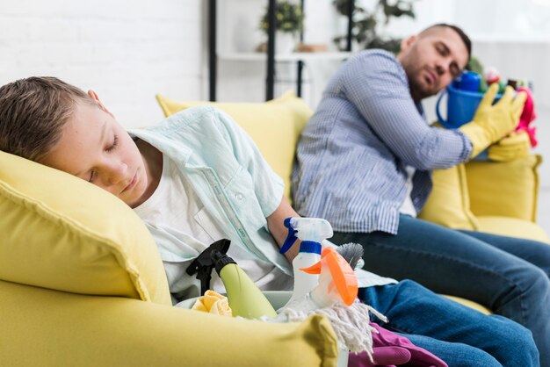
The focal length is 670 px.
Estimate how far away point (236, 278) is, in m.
1.054
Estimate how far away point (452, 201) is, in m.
2.184
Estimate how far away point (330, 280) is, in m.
0.906
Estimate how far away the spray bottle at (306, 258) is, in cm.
102.4
